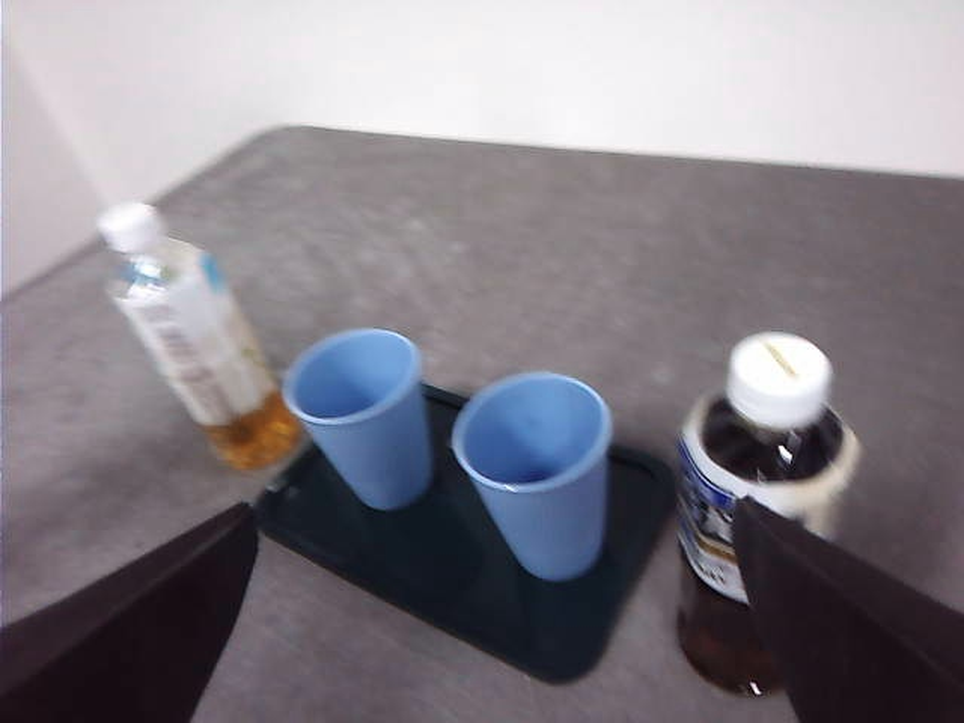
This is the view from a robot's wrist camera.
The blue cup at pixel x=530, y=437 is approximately 0.076 m in width.
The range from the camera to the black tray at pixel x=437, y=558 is 0.434 m.
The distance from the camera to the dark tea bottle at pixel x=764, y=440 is 0.252 m.
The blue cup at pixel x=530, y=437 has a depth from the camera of 0.412 m.
